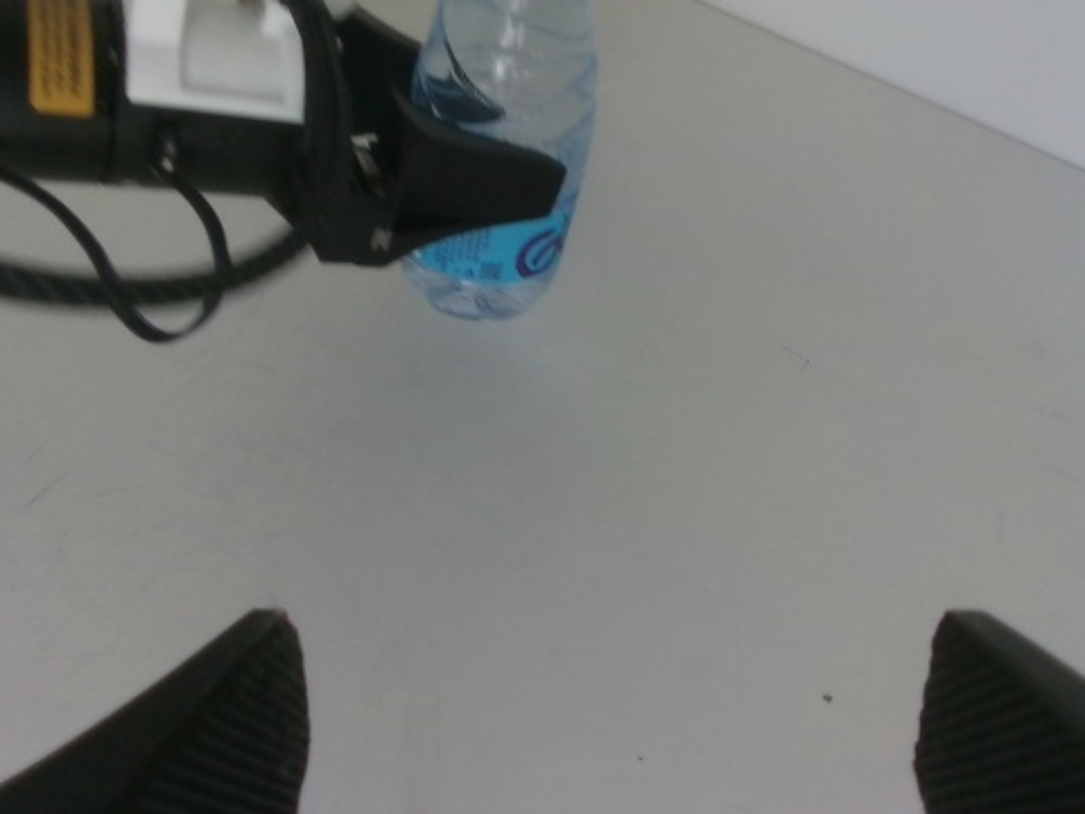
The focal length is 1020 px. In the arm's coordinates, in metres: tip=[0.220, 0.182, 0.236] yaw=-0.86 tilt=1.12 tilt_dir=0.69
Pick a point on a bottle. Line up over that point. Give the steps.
Bottle: at (507, 55)
Going straight down, the gripper lands: below the picture
Error right in the picture: about -0.024 m
Error up in the picture: about 0.261 m
Picture right, in the arm's axes = (cos(yaw), sin(yaw)) = (cos(-0.86), sin(-0.86)) = (0.652, -0.758)
Picture up, in the arm's axes = (-sin(yaw), cos(yaw)) = (0.758, 0.652)
Move = error right * picture right + error up * picture up = -0.024 * (0.652, -0.758) + 0.261 * (0.758, 0.652) = (0.182, 0.188) m
Goal = tip + move = (0.220, 0.182) + (0.182, 0.188) = (0.402, 0.370) m
Length of the move = sqrt(0.182^2 + 0.188^2) = 0.262 m
Lined up before moving (within 0.02 m)? 0.262 >= 0.02, so no
